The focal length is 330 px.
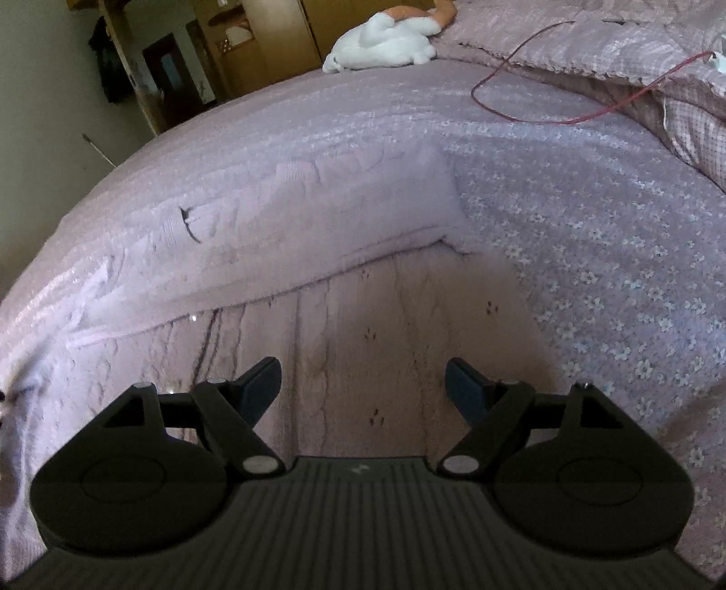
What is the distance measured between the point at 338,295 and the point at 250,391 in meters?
0.123

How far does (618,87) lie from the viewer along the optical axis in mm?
318

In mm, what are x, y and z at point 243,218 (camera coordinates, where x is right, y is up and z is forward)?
(-125, 69, 340)

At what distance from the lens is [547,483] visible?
0.150ft

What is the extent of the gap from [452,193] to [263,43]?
2701 mm

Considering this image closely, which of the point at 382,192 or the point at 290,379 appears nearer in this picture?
the point at 290,379

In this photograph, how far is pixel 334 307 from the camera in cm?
21.4

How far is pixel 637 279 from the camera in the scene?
16.3 cm

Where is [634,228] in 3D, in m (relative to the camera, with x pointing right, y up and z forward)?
(0.205, 0.042, 0.192)

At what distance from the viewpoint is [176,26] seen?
2276 mm

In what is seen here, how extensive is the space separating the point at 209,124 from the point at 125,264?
0.795 m

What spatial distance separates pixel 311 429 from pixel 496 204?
0.211 meters

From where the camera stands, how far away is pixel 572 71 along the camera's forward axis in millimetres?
370

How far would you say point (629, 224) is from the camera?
7.72 inches

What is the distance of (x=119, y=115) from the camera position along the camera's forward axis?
2.177 meters

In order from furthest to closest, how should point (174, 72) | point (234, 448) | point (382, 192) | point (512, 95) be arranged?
point (174, 72) → point (512, 95) → point (382, 192) → point (234, 448)

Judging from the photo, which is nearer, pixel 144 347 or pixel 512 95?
pixel 144 347

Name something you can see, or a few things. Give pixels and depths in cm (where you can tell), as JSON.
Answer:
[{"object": "knitted sweater", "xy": [317, 218], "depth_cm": 29.3}, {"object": "red cable", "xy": [569, 122]}, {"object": "toy", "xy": [386, 41], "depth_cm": 80.6}, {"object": "bedspread", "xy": [612, 272], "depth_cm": 17.4}]
